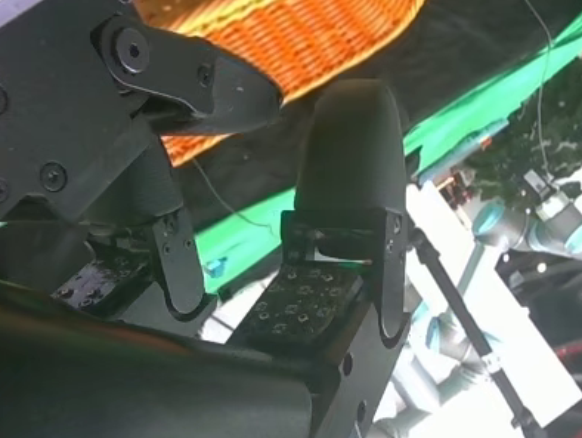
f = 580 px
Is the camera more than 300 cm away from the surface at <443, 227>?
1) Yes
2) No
2
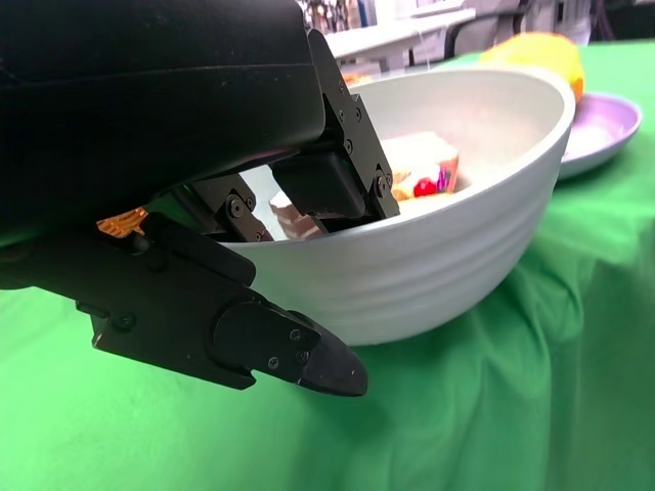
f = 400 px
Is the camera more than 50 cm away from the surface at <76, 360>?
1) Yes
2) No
2
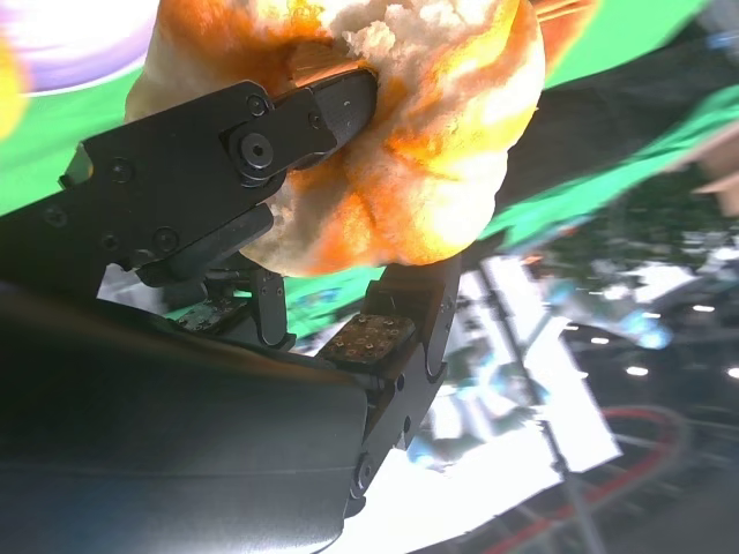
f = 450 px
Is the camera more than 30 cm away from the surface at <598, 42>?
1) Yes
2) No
1
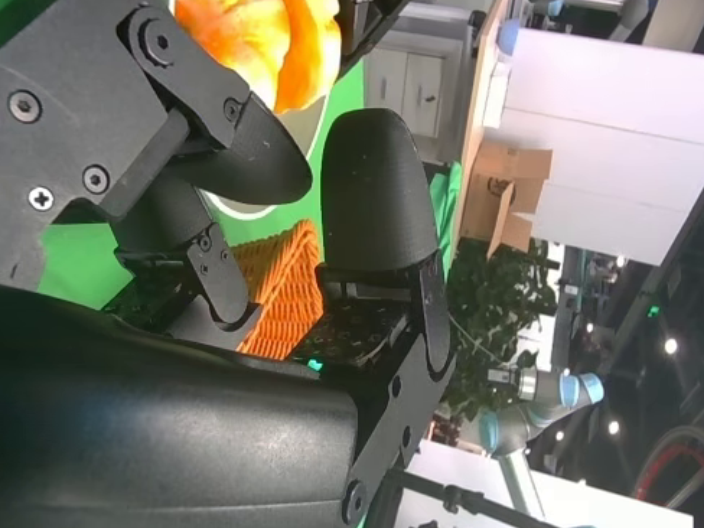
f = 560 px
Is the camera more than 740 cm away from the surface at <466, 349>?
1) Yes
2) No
2
